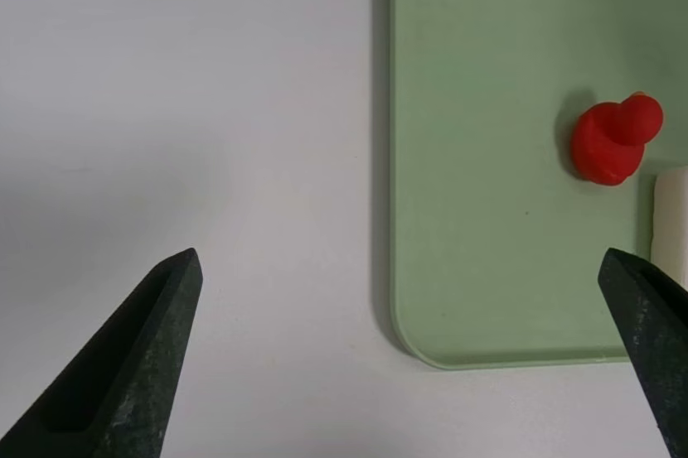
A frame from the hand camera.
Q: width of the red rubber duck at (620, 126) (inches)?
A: 1.6 inches
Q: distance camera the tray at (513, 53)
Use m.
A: 0.310 metres
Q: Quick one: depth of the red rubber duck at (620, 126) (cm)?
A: 29.4 centimetres
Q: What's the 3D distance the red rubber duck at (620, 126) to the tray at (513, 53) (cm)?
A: 7.4 centimetres
